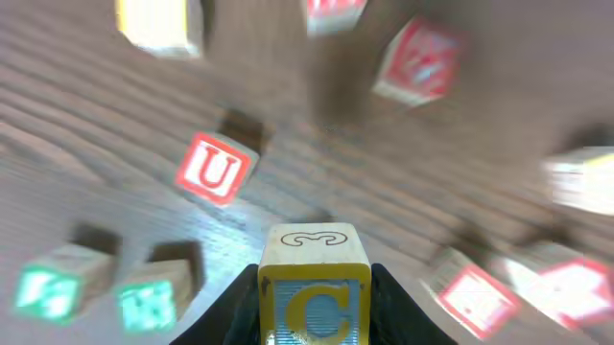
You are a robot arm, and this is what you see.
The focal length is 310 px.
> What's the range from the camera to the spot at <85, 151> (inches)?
roughly 7.4 inches
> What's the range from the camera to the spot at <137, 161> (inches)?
roughly 7.5 inches
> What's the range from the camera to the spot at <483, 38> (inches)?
roughly 7.1 inches
